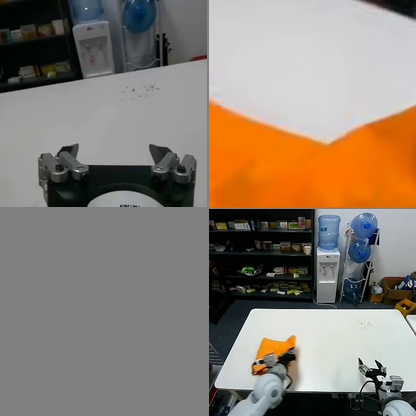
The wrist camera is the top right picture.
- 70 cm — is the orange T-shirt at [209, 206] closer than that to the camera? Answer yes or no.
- yes
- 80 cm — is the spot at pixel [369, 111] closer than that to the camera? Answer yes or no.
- yes
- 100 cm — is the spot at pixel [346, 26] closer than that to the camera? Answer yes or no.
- yes
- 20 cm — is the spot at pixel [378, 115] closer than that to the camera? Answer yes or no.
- no
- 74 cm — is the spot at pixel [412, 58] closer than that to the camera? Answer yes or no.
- yes
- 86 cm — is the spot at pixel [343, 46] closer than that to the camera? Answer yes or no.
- yes
